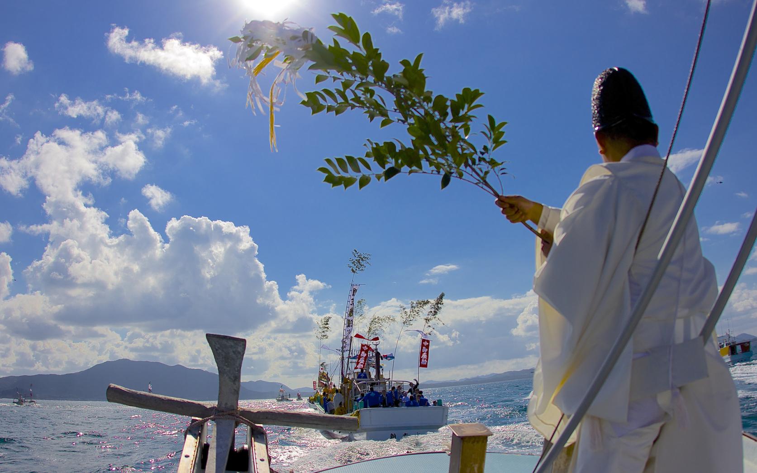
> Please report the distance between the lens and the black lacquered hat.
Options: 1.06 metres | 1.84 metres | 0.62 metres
1.84 metres
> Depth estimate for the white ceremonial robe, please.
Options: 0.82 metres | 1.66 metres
1.66 metres
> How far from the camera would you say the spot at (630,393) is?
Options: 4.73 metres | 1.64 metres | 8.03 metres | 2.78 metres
1.64 metres
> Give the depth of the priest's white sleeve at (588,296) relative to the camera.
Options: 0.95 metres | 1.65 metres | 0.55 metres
1.65 metres
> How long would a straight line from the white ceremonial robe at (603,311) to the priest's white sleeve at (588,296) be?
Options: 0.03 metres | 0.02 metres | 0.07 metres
0.07 metres
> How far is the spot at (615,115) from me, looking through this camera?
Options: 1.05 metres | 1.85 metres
1.85 metres
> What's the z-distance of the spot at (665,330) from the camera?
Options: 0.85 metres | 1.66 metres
1.66 metres
